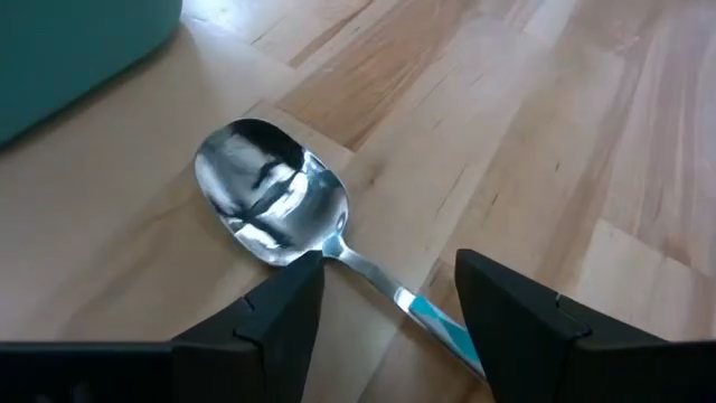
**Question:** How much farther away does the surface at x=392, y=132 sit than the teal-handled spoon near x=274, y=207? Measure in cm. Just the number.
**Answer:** 2.6

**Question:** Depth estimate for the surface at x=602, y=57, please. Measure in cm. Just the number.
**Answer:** 16.4

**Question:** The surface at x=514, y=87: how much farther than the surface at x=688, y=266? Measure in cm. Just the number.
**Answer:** 3.0

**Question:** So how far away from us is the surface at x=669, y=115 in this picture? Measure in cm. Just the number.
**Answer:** 15.1

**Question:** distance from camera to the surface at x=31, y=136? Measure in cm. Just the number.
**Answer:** 11.3

